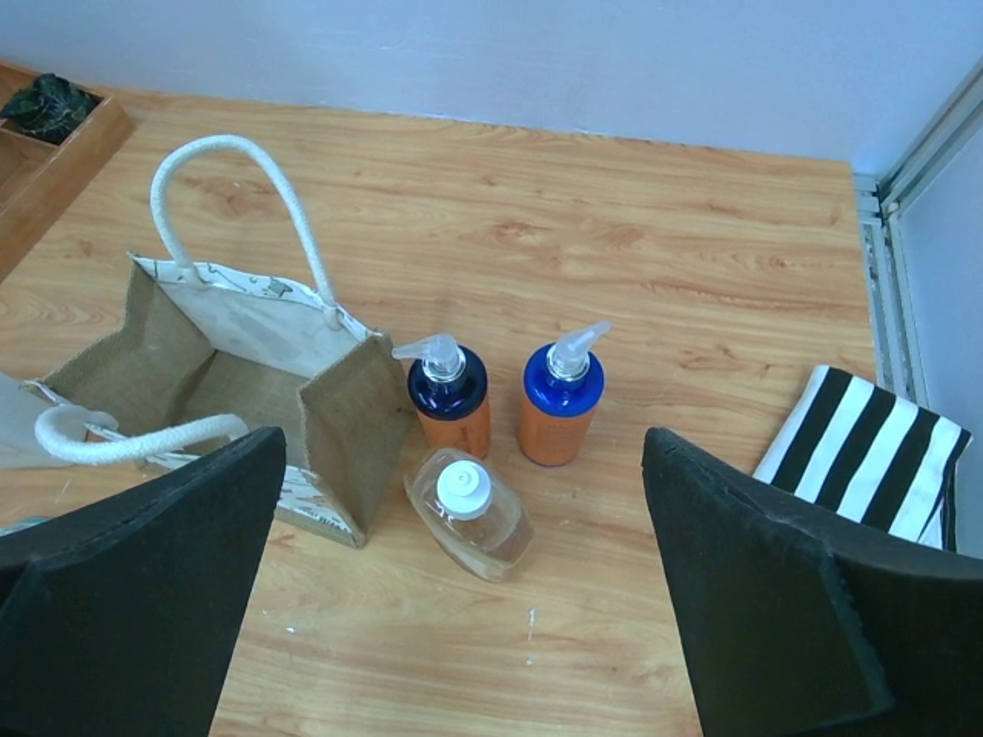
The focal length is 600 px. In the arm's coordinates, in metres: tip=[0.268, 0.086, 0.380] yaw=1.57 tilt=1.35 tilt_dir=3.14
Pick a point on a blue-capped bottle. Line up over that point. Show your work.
Blue-capped bottle: pixel (564, 375)
Spot straight below the gripper: (485, 603)
Gap right in the picture ≈ 0.054 m
Gap up in the picture ≈ 0.121 m
Picture right, in the arm's axes = (cos(yaw), sin(yaw)) = (cos(1.57), sin(1.57)) = (0.001, 1.000)
Picture up, in the arm's axes = (-sin(yaw), cos(yaw)) = (-1.000, 0.001)
Move = gap right * picture right + gap up * picture up = 0.054 * (0.001, 1.000) + 0.121 * (-1.000, 0.001) = (-0.121, 0.054) m
New position = tip + move = (0.268, 0.086) + (-0.121, 0.054) = (0.147, 0.140) m
Distance to move = sqrt((-0.121)^2 + 0.054^2) = 0.133 m
Lined up before moving (within 0.02 m)? 0.133 >= 0.02, so no
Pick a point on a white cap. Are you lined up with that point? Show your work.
White cap: pixel (463, 482)
Spot straight below the gripper: (485, 603)
Gap right in the picture ≈ -0.009 m
Gap up in the picture ≈ 0.043 m
Picture right, in the arm's axes = (cos(yaw), sin(yaw)) = (cos(1.57), sin(1.57)) = (0.001, 1.000)
Picture up, in the arm's axes = (-sin(yaw), cos(yaw)) = (-1.000, 0.001)
Move = gap right * picture right + gap up * picture up = -0.009 * (0.001, 1.000) + 0.043 * (-1.000, 0.001) = (-0.043, -0.009) m
New position = tip + move = (0.268, 0.086) + (-0.043, -0.009) = (0.225, 0.077) m
Distance to move = sqrt((-0.043)^2 + (-0.009)^2) = 0.044 m
Lined up (within 0.02 m)? 0.044 >= 0.02, so no
